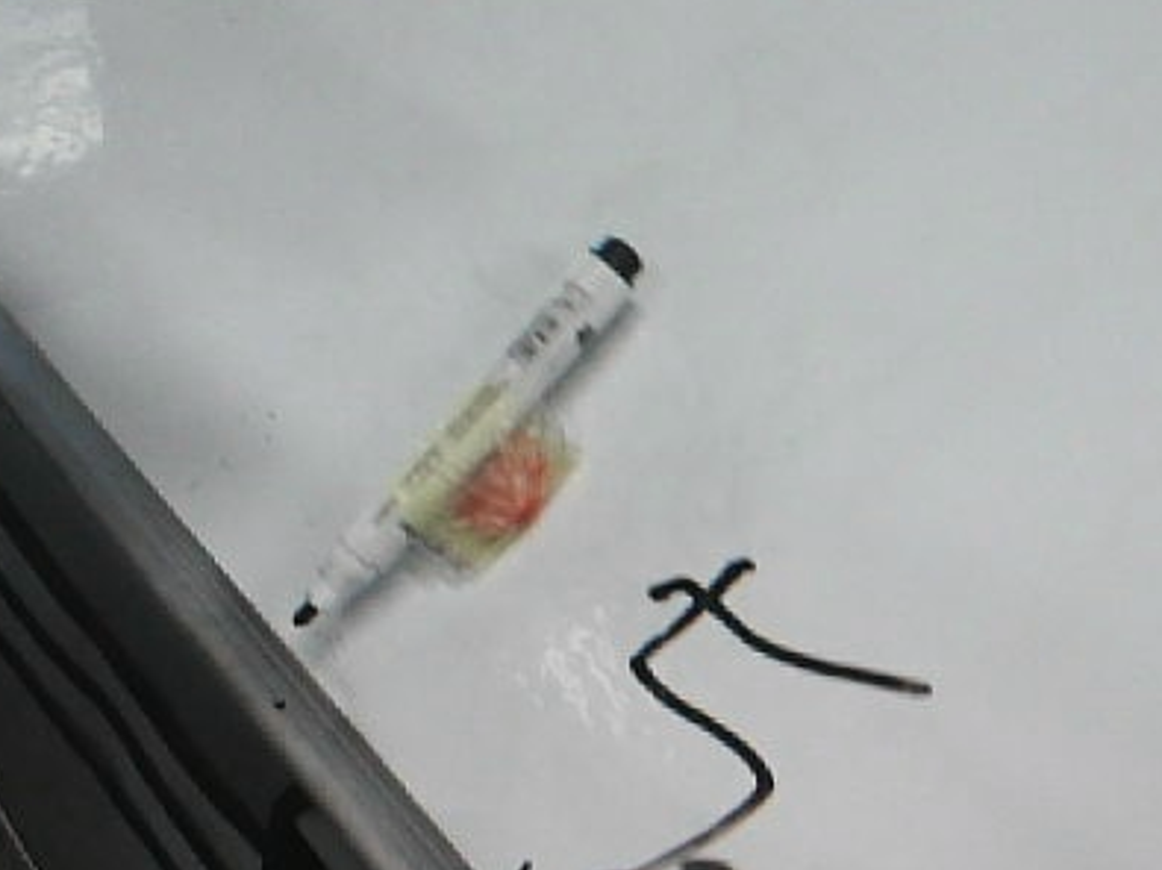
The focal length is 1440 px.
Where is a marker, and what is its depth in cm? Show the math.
Pixel: (598, 286)
Edge pixels: (304, 624), (632, 251)
Size in the image = sqrt((632 - 304)^2 + (624 - 251)^2) = 497 px
Actual size ≈ 13.0 cm
Distance from the camera = focal length * actual size / size in the image = 1440 * 13.0 / 497 = 37.7 cm
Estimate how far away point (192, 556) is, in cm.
42.2
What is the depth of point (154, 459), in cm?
44.3
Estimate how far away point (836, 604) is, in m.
0.33
